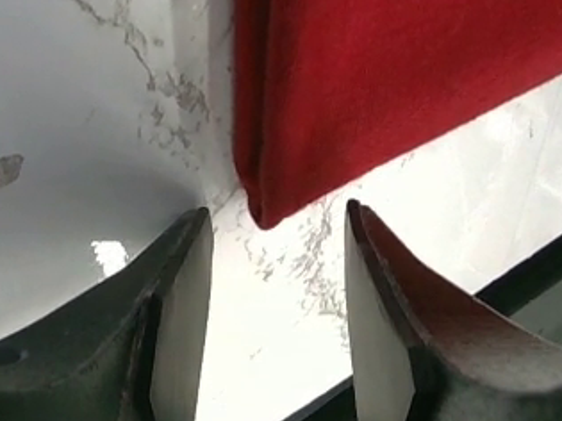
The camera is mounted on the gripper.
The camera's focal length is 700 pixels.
Input: distance camera the spot at pixel (282, 75)
Give it in m.
Output: Looking through the camera, the spot at pixel (282, 75) is about 0.128m away.
Input: For this photo, is the spot at pixel (156, 107) or the spot at pixel (247, 207) closer to the camera?
Output: Of the spot at pixel (156, 107) and the spot at pixel (247, 207), the lower depth value goes to the spot at pixel (156, 107).
Input: In this picture, how far from the camera is the spot at pixel (480, 41)? Give it in m.
Output: The image puts the spot at pixel (480, 41) at a depth of 0.158m.
Input: Along the viewing direction, how far away is the spot at pixel (286, 270)? Give it in m.
Output: From where the picture was taken, the spot at pixel (286, 270) is about 0.185m away.
Input: What's the as-the-crow-flies distance from the spot at pixel (193, 370) to the spot at pixel (363, 248)? Give it in m.
Output: The Euclidean distance from the spot at pixel (193, 370) to the spot at pixel (363, 248) measures 0.037m.
Input: Give me the range from the camera to the spot at pixel (363, 248). Give it in m.
Output: Measured from the camera, the spot at pixel (363, 248) is 0.121m away.
Input: What is the distance between the spot at pixel (247, 207) and the spot at pixel (480, 41), measured point to point? Give it in m.
Output: The vector from the spot at pixel (247, 207) to the spot at pixel (480, 41) has a length of 0.066m.
